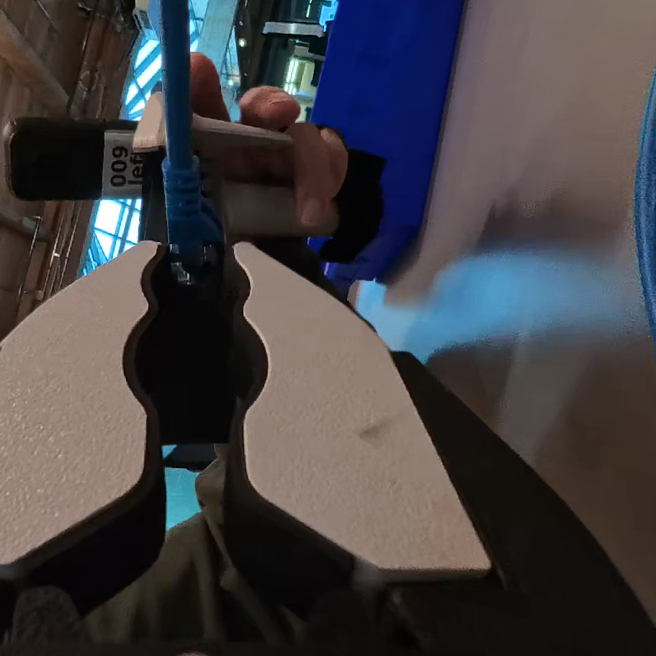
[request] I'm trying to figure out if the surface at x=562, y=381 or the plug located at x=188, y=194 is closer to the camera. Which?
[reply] the plug located at x=188, y=194
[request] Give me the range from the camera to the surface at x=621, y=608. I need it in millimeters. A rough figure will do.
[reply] 71 millimetres
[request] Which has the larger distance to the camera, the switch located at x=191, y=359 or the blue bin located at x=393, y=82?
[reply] the blue bin
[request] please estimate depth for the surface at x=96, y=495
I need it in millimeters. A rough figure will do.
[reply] 68 millimetres
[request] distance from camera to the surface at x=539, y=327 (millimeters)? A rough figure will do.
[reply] 233 millimetres
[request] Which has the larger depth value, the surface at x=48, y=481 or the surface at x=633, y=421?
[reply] the surface at x=633, y=421
